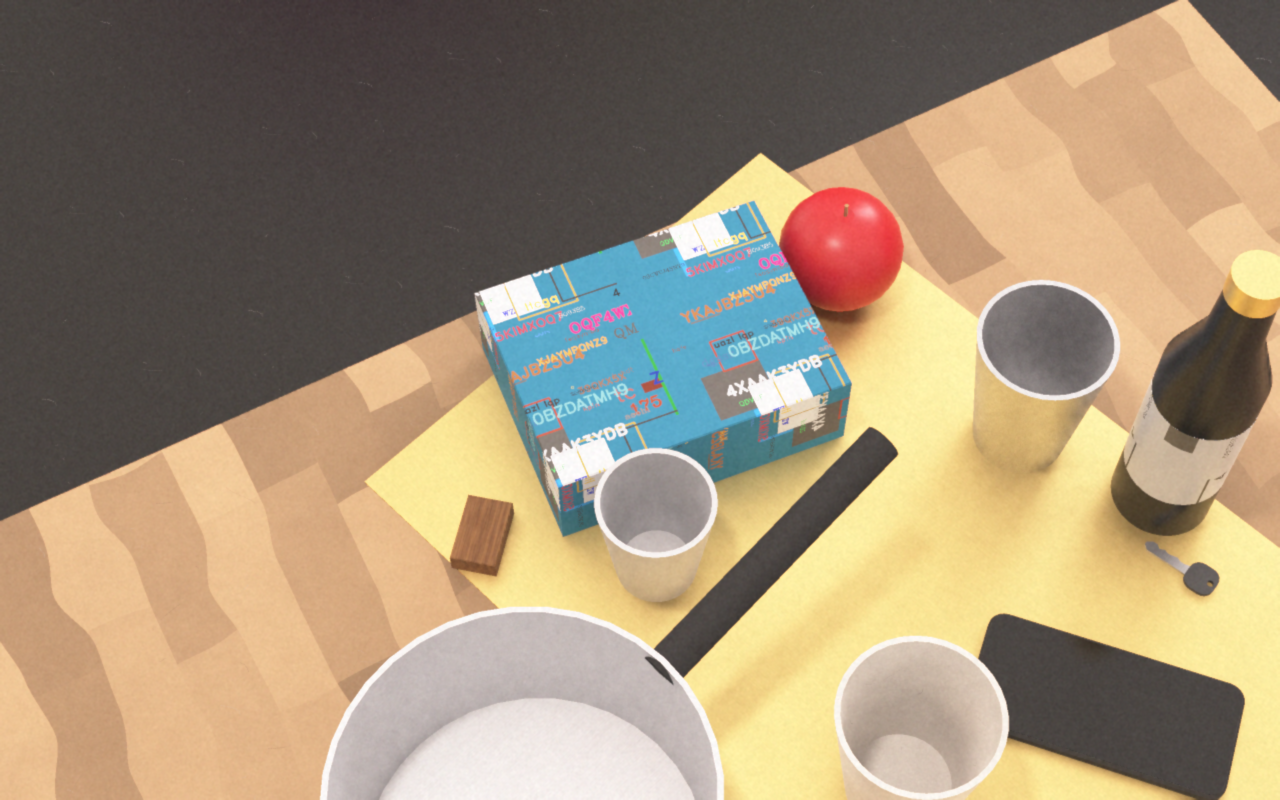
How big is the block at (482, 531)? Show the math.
Actual size ~ 4.6 cm
Edge pixels: (472, 571), (492, 499)
Apparent size = sqrt((492 - 472)**2 + (571 - 499)**2) = 75 px
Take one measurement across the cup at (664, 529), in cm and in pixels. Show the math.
Actual size ~ 8.8 cm
Edge pixels: (637, 451), (686, 589)
Apparent size = sqrt((686 - 637)**2 + (589 - 451)**2) = 146 px
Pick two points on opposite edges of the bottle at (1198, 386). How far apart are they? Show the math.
Actual size ~ 5.9 cm
Edge pixels: (1157, 366), (1257, 416)
Apparent size = sqrt((1257 - 1157)**2 + (416 - 366)**2) = 112 px
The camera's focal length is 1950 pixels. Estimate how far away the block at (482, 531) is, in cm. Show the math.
Distance from the camera = focal length * actual size / apparent size = 1950 * 4.6 / 75 = 119.6 cm
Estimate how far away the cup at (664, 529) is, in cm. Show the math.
Distance from the camera = focal length * actual size / apparent size = 1950 * 8.8 / 146 = 117.5 cm
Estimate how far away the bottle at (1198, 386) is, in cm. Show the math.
Distance from the camera = focal length * actual size / apparent size = 1950 * 5.9 / 112 = 102.7 cm
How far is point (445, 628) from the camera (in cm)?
101.1
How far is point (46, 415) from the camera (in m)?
1.985
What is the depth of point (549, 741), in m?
1.096
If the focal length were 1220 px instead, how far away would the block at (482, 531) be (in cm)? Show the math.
Distance from the camera = focal length * actual size / apparent size = 1220 * 4.6 / 75 = 74.8 cm
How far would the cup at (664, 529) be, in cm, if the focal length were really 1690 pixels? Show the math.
Distance from the camera = focal length * actual size / apparent size = 1690 * 8.8 / 146 = 101.9 cm
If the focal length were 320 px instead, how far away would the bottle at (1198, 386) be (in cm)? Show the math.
Distance from the camera = focal length * actual size / apparent size = 320 * 5.9 / 112 = 16.9 cm
